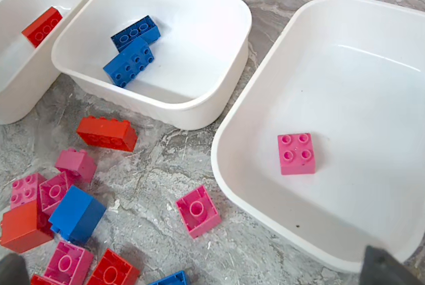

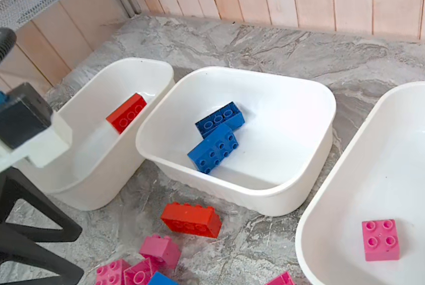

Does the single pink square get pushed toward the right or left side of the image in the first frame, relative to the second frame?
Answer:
left
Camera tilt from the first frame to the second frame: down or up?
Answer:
up
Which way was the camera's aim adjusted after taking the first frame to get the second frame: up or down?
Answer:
up
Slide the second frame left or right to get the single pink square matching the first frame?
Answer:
left
